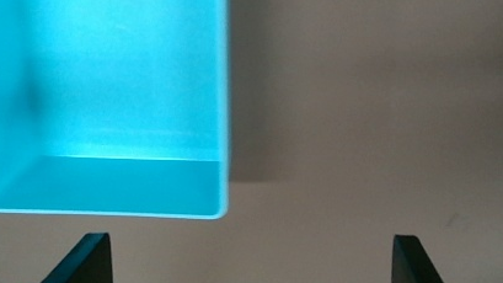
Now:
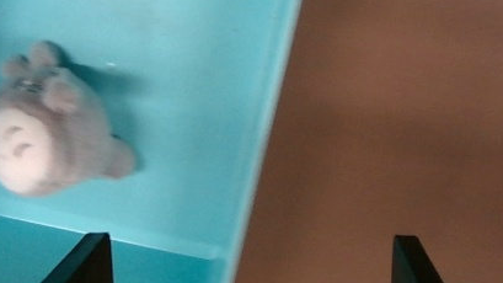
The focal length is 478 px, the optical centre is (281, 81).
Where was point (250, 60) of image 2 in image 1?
[215, 3]
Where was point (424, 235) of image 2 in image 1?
[375, 111]
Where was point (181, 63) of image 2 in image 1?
[168, 15]
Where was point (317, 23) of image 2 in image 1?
out of view
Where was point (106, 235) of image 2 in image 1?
on the gripper
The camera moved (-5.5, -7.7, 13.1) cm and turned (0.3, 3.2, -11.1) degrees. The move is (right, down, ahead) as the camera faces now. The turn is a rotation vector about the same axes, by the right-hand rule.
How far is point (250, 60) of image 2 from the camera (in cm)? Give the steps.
Same point in image 1: (215, 3)
Lens distortion: small
Corrected for the turn = (215, 3) rotated by (-0.3, -3.2, 11.1) degrees = (204, -9)
Disparity in y = -9 - 60 = -69 px
Pixels from centre = -9 - 81 = -90 px
Depth = (focal length × move down - pixels from centre × move ahead) / disparity = (478 × (-7.7) - (-90) × 13.1) / (-69) = (-3680.6 - (-1179)) / (-69) = -2501.6 / (-69) = 36.3 cm
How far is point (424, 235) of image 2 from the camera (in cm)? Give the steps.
Same point in image 1: (375, 111)
Lens distortion: small
Corrected for the turn = (375, 111) rotated by (-0.3, -3.2, 11.1) degrees = (340, 128)
Disparity in y = 128 - 235 = -107 px
Pixels from centre = 128 - 81 = 47 px
Depth = (focal length × move down - pixels from centre × move ahead) / disparity = (478 × (-7.7) - 47 × 13.1) / (-107) = (-3680.6 - 615.7) / (-107) = -4296.3 / (-107) = 40.2 cm
